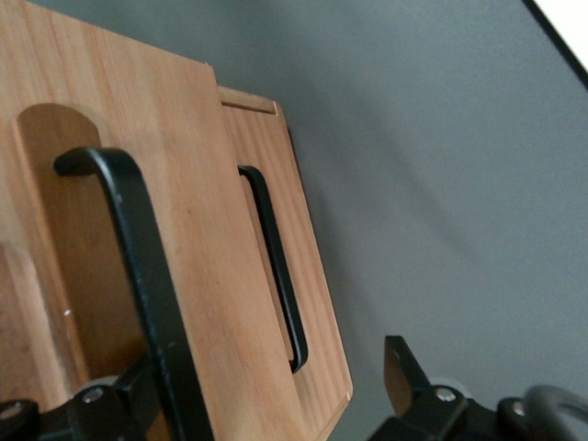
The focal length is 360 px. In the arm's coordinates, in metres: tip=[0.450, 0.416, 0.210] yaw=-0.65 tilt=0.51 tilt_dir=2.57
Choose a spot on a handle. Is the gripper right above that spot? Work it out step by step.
Handle: at (139, 249)
Going straight down, the gripper lands at: (275, 342)
Error right in the picture ~ -0.011 m
Error up in the picture ~ 0.054 m
Picture right, in the arm's axes = (cos(yaw), sin(yaw)) = (cos(-0.65), sin(-0.65)) = (0.796, -0.605)
Picture up, in the arm's axes = (-sin(yaw), cos(yaw)) = (0.605, 0.796)
Move = error right * picture right + error up * picture up = -0.011 * (0.796, -0.605) + 0.054 * (0.605, 0.796) = (0.024, 0.050) m
Goal = tip + move = (0.450, 0.416) + (0.024, 0.050) = (0.474, 0.466) m
Distance to move = sqrt(0.024**2 + 0.050**2) = 0.055 m
Lined up (within 0.02 m)? 0.055 >= 0.02, so no
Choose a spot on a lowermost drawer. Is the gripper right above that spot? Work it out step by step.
Lowermost drawer: at (308, 304)
Going straight down, the gripper lands at: (275, 342)
Error right in the picture ~ -0.070 m (measured parallel to the ground, though from here the point appears right of the landing spot)
Error up in the picture ~ -0.057 m (measured parallel to the ground, though from here the point appears above the landing spot)
Picture right, in the arm's axes = (cos(yaw), sin(yaw)) = (cos(-0.65), sin(-0.65)) = (0.796, -0.605)
Picture up, in the arm's axes = (-sin(yaw), cos(yaw)) = (0.605, 0.796)
Move = error right * picture right + error up * picture up = -0.070 * (0.796, -0.605) + (-0.057) * (0.605, 0.796) = (-0.090, -0.003) m
Goal = tip + move = (0.450, 0.416) + (-0.090, -0.003) = (0.360, 0.413) m
Distance to move = sqrt((-0.090)**2 + (-0.003)**2) = 0.090 m
Lined up (within 0.02 m)? 0.090 >= 0.02, so no
